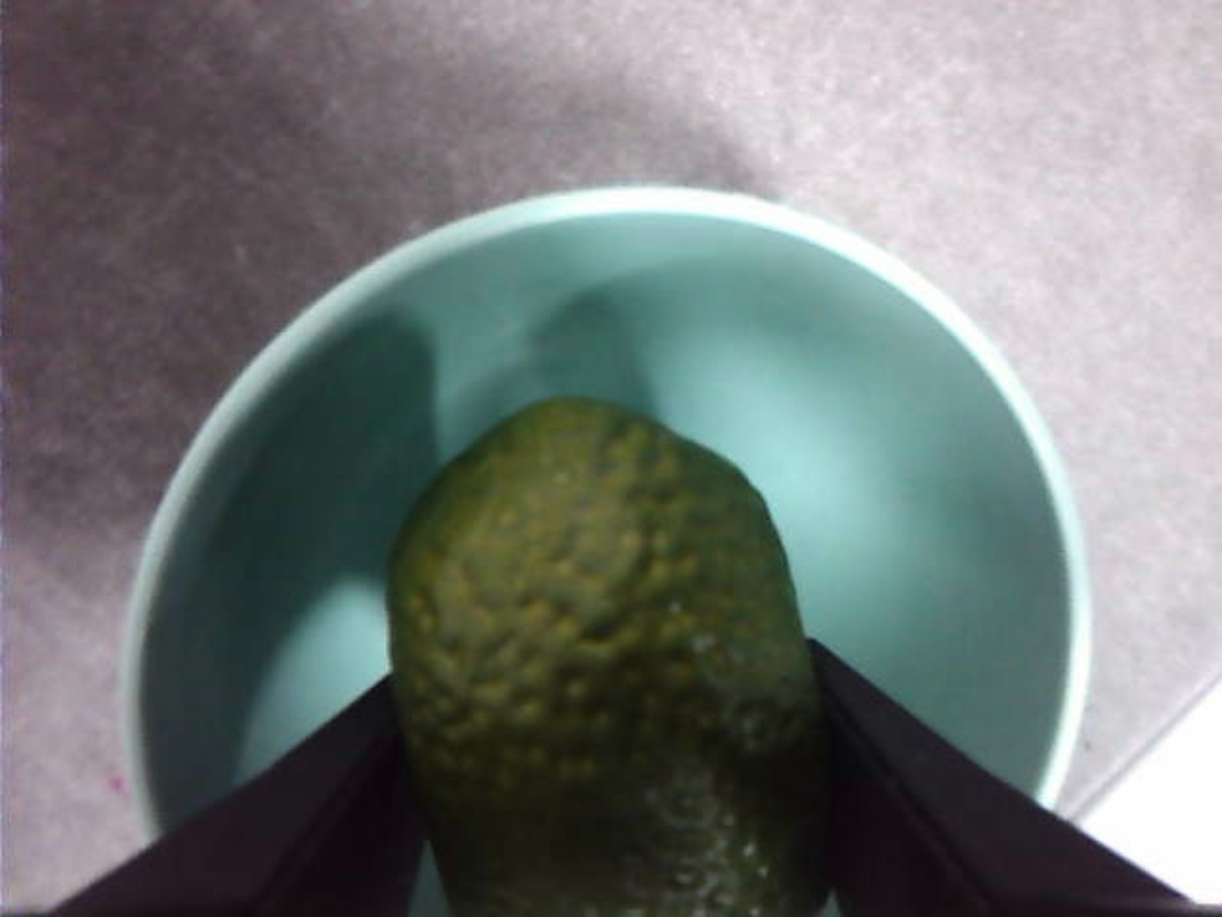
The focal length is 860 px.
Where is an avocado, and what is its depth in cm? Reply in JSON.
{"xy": [608, 688], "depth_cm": 8.2}
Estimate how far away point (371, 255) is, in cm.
15.2
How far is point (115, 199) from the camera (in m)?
0.143
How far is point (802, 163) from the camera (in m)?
0.163
